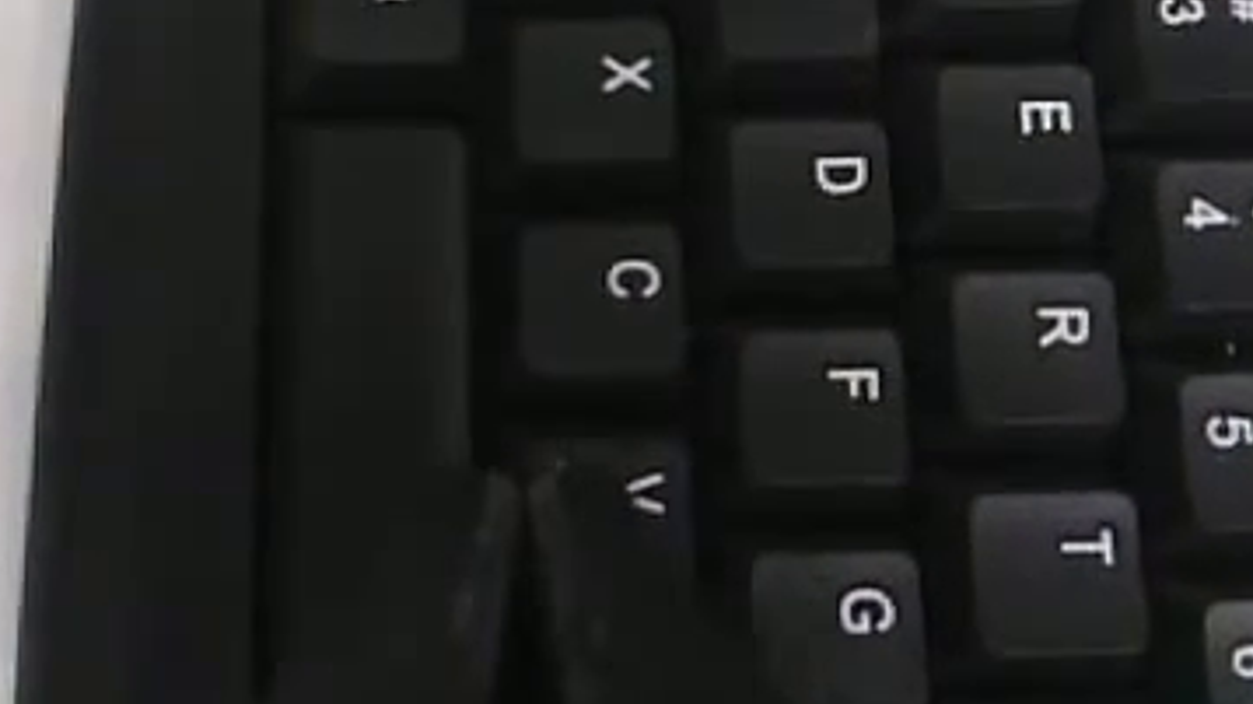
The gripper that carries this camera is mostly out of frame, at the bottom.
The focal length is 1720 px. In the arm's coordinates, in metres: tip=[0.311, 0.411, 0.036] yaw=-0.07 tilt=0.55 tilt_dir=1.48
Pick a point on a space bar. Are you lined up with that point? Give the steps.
Space bar: at (379, 376)
Spot straight below the gripper: (506, 661)
Offset right in the picture ~ -0.012 m
Offset up in the picture ~ 0.024 m
Picture right, in the arm's axes = (cos(yaw), sin(yaw)) = (cos(-0.07), sin(-0.07)) = (0.998, -0.070)
Picture up, in the arm's axes = (-sin(yaw), cos(yaw)) = (0.070, 0.998)
Move = offset right * picture right + offset up * picture up = -0.012 * (0.998, -0.070) + 0.024 * (0.070, 0.998) = (-0.010, 0.025) m
Target = tip + move = (0.311, 0.411) + (-0.010, 0.025) = (0.301, 0.436) m
Distance to move = sqrt((-0.010)**2 + 0.025**2) = 0.027 m
Lined up (within 0.02 m)? 0.027 >= 0.02, so no
